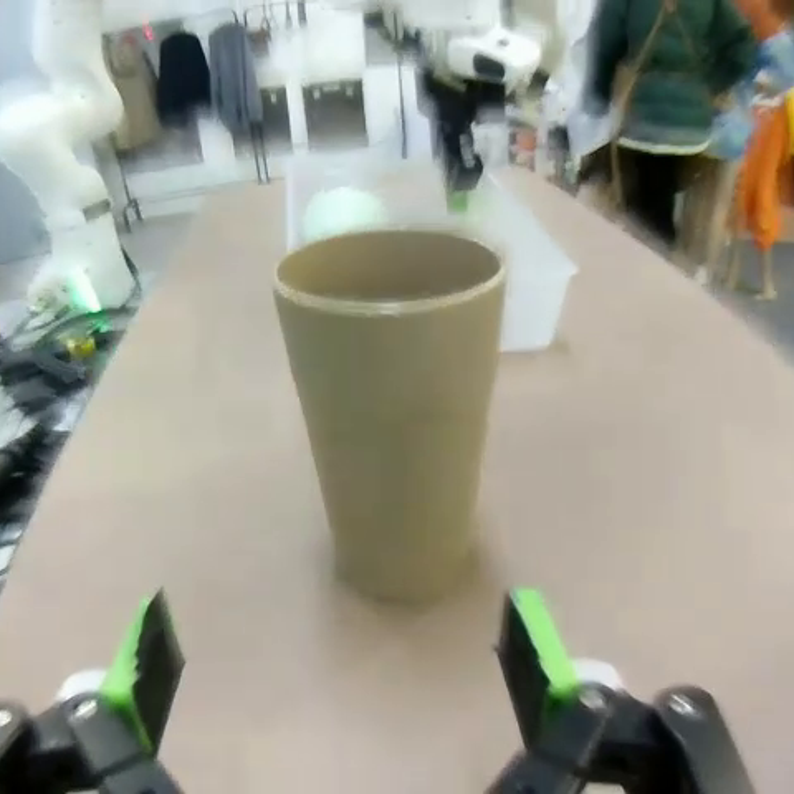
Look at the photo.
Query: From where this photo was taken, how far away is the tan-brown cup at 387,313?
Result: 18.2 centimeters
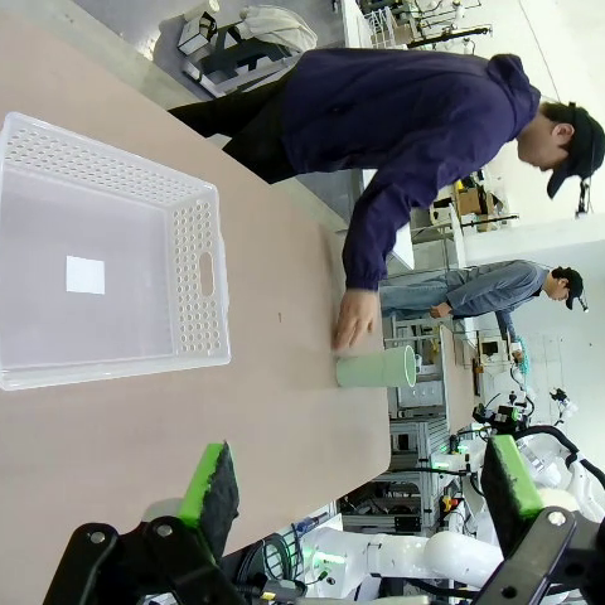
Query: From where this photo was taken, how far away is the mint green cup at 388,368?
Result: 91.7 centimeters
